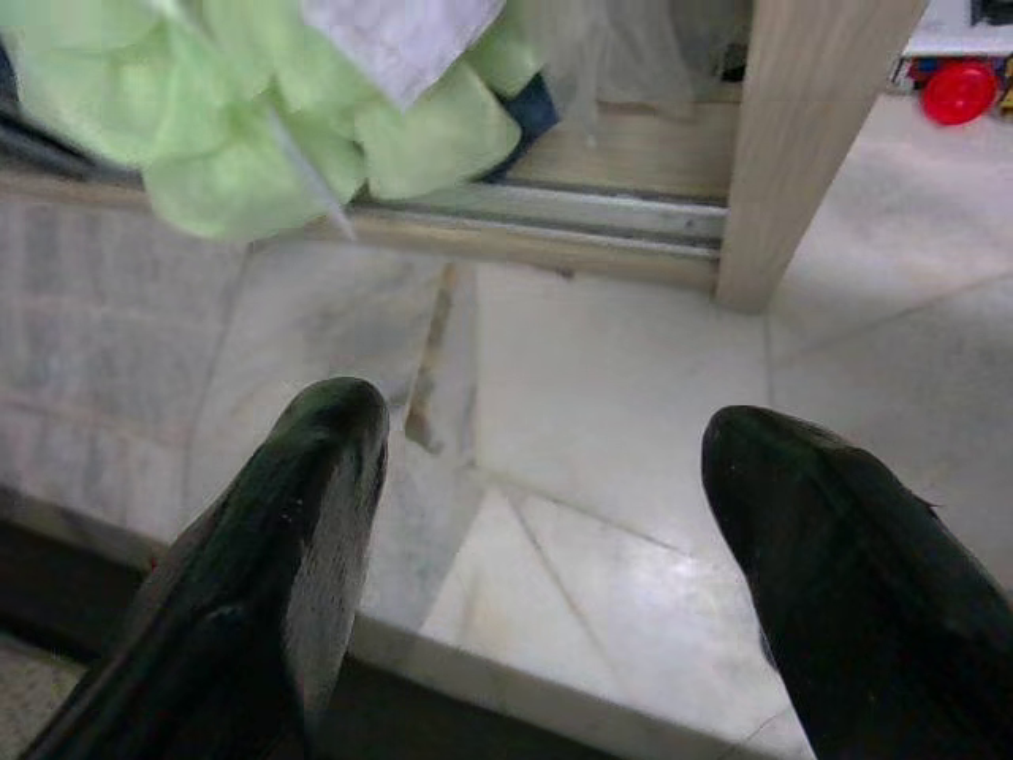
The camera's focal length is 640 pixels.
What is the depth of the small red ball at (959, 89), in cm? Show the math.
True span: about 5.7 cm
Edges: (959, 60), (959, 125)
Span in the image = 125 - 60 = 65 px
Depth = focal length * true span / span in the image = 640 * 5.7 / 65 = 56.1 cm
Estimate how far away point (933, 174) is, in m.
0.61
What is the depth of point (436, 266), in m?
0.73
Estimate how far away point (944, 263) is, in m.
0.61
